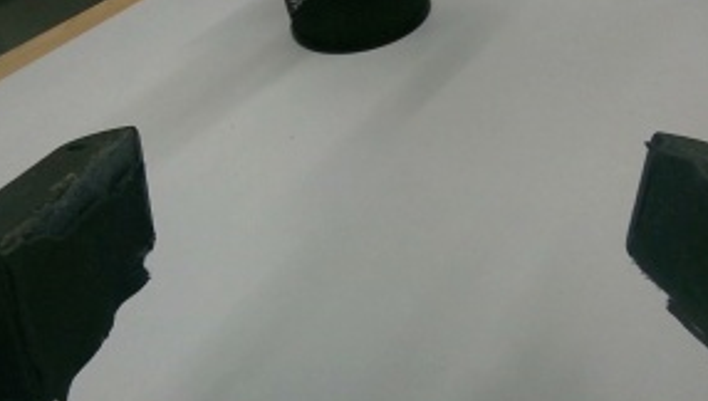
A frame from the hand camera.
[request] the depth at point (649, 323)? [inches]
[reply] 6.1
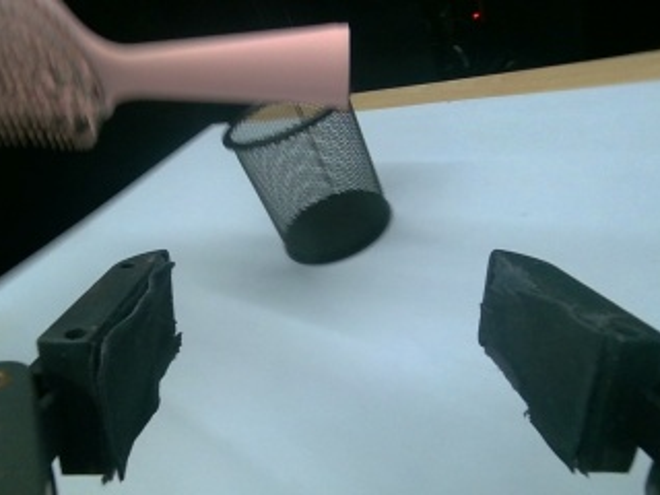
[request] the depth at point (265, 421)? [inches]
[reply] 8.9
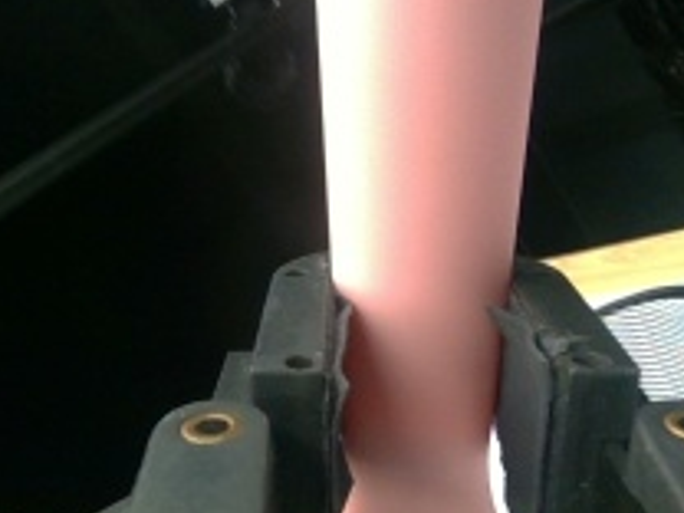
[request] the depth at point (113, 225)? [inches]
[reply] 42.0
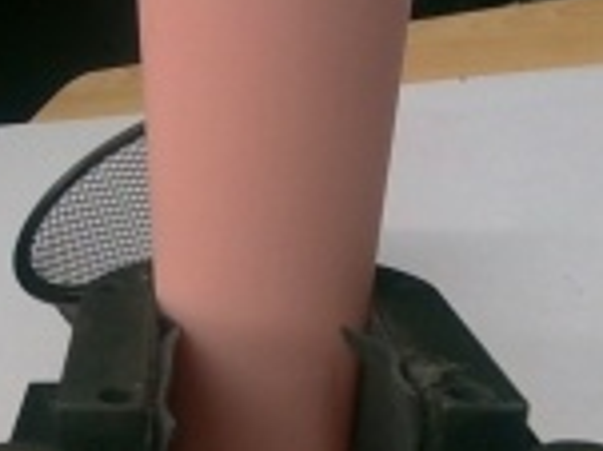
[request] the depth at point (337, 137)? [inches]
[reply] 3.1
